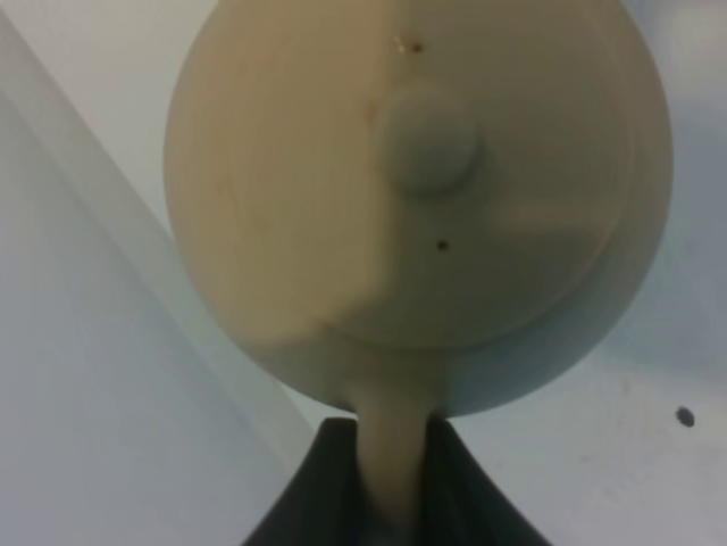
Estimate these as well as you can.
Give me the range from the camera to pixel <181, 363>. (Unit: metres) 0.384
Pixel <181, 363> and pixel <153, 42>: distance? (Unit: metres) 0.174
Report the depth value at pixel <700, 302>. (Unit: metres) 0.199
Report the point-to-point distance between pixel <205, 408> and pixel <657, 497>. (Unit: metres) 0.238
